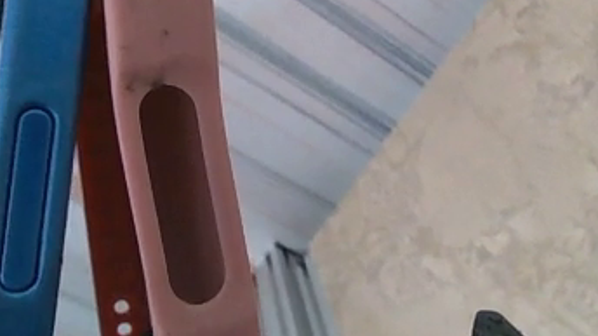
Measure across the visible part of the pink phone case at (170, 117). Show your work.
Real size ≈ 1.1 cm
Edge pixels: (116, 124), (222, 112)
Size in the image = √((222 − 116)² + (124 − 112)²) = 107 px
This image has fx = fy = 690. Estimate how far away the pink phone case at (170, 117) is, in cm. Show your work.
Distance from the camera = focal length × real size ÷ size in the image = 690 × 1.1 ÷ 107 = 7.1 cm
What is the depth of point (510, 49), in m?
0.570
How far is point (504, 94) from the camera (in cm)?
54.3
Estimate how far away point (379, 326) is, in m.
0.525
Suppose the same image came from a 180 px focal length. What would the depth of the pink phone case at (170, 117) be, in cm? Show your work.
Distance from the camera = focal length × real size ÷ size in the image = 180 × 1.1 ÷ 107 = 1.9 cm
